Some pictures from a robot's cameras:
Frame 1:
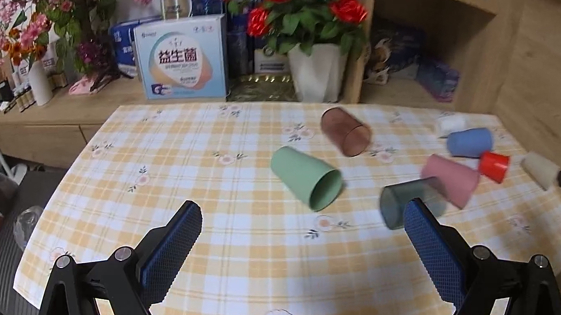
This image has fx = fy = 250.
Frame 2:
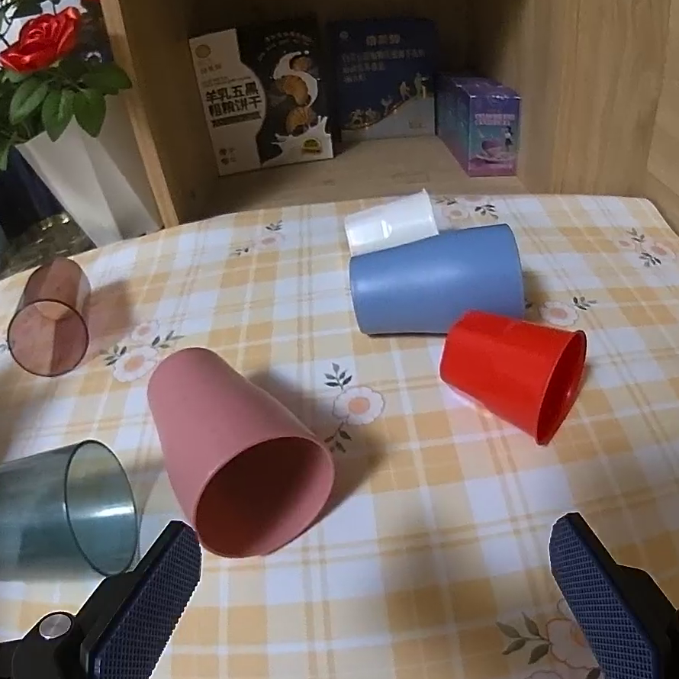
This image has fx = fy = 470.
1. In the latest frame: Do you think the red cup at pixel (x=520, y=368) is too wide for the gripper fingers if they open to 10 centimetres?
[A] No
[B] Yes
A
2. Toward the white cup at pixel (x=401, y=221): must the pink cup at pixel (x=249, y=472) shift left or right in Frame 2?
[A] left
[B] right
B
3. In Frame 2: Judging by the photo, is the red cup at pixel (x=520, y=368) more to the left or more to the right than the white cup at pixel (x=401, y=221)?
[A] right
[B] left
A
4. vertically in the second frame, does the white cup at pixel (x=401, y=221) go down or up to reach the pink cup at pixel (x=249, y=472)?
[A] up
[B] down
B
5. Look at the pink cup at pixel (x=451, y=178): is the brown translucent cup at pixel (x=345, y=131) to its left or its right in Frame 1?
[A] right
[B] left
B
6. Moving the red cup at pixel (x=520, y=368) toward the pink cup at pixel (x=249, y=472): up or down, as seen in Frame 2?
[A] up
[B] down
B
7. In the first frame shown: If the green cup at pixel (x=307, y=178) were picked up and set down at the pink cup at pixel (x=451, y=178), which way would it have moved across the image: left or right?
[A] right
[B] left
A
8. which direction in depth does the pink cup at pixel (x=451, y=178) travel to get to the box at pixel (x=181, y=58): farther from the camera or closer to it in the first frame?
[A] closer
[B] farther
B
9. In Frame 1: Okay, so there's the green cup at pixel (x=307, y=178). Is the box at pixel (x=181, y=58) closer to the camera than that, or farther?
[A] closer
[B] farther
B
